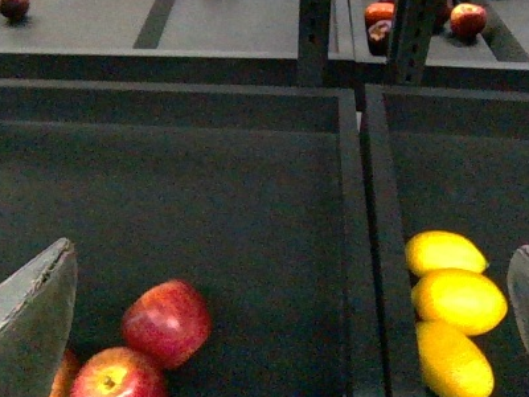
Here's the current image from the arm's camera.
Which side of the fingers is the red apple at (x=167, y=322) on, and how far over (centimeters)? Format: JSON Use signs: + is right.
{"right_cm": -8.5}
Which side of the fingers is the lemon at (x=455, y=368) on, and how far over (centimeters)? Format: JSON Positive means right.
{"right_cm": 17.2}
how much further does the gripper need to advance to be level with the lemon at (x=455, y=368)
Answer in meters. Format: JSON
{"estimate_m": 0.223}
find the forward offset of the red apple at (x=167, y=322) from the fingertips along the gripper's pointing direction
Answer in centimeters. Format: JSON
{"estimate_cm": 26.5}
